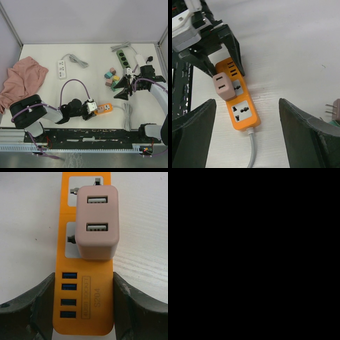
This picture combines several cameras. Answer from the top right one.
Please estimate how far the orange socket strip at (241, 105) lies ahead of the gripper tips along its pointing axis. 7.3cm.
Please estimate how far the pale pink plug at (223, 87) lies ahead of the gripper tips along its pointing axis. 8.3cm.
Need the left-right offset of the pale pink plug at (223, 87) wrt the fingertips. Best guess: 4.1cm to the left.
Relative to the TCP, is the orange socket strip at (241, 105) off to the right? No
